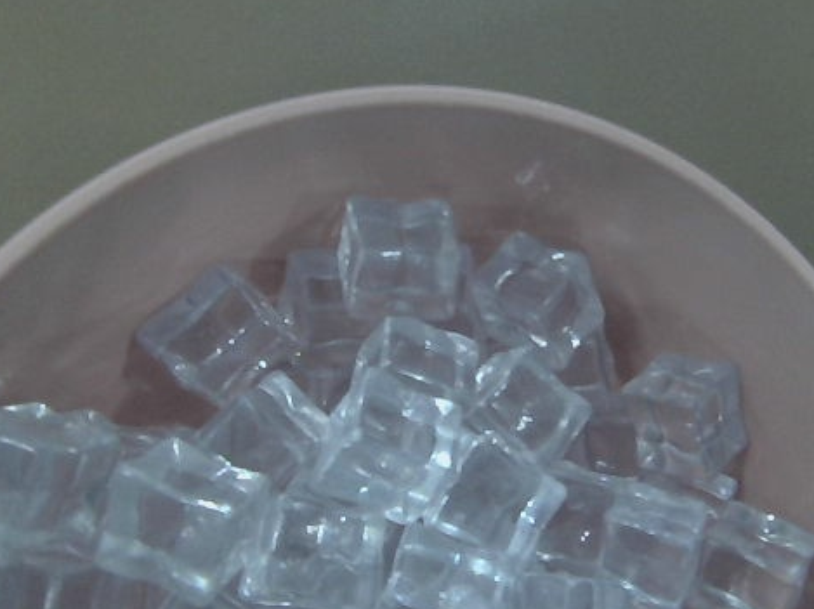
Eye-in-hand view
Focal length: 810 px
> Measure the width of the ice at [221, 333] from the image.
Approx. 1.0 in
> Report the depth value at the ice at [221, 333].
Approx. 7.2 in
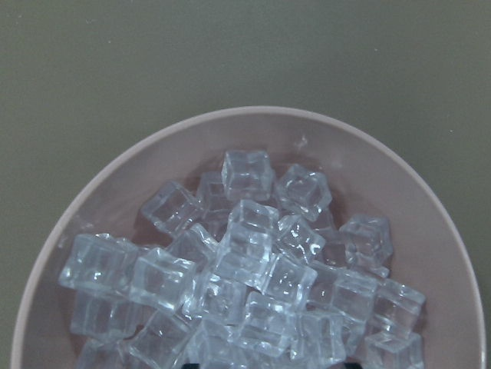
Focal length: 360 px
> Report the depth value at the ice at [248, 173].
Approx. 7.6 in
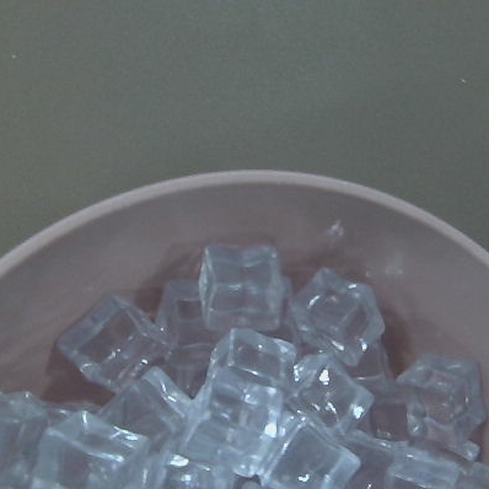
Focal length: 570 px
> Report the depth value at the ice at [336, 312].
Approx. 7.5 in
